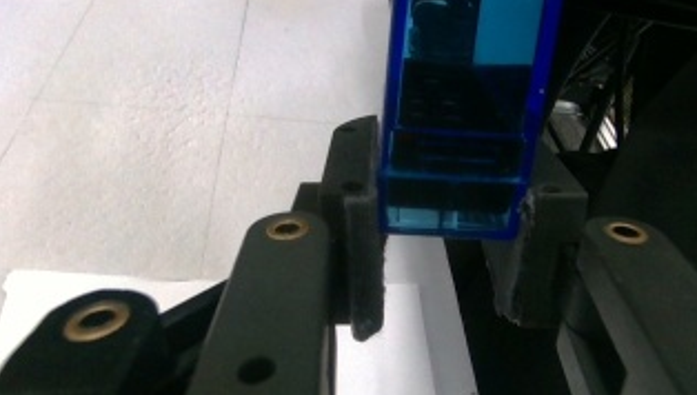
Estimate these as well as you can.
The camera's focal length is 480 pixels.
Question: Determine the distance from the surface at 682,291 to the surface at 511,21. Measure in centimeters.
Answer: 4.9

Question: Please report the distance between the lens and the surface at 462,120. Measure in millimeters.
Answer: 85

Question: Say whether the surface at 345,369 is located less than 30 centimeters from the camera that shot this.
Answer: Yes

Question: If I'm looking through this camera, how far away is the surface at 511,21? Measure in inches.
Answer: 3.1

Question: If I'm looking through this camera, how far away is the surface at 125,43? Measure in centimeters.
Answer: 29.5

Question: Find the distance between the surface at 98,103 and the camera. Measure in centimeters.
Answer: 25.8

